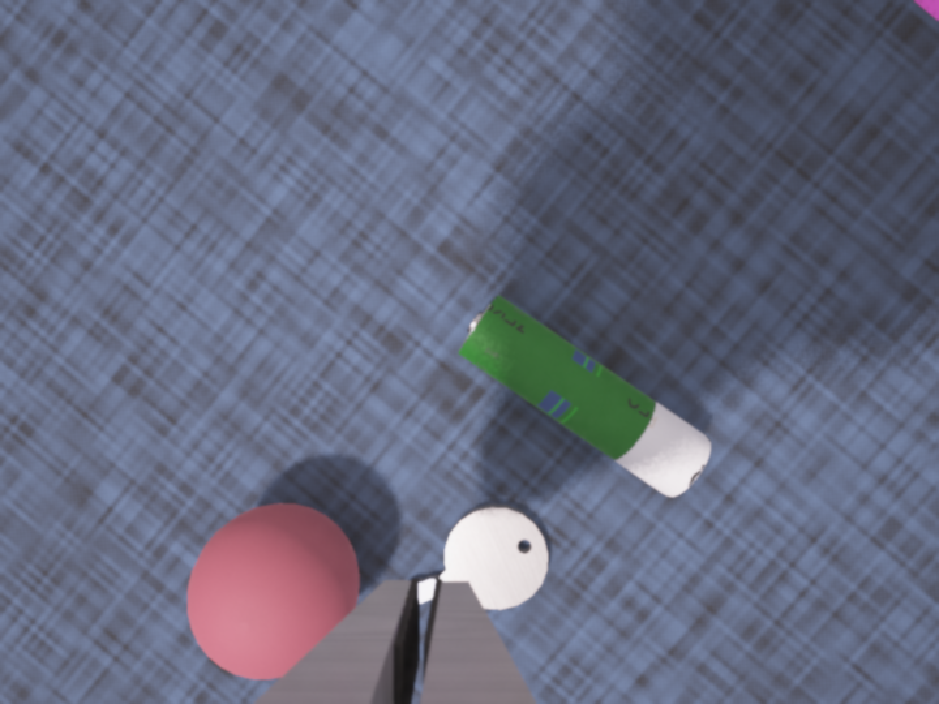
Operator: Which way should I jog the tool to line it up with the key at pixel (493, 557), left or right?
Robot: right
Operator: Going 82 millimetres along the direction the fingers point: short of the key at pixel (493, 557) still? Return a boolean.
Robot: false
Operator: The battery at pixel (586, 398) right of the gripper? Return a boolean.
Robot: true
